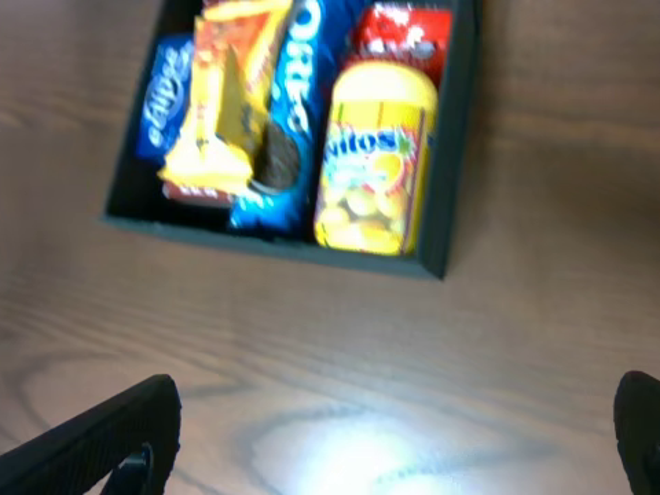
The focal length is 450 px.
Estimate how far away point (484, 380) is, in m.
0.267
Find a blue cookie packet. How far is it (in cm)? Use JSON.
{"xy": [167, 96], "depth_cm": 26.8}
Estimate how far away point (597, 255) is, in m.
0.264
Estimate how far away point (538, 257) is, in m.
0.273
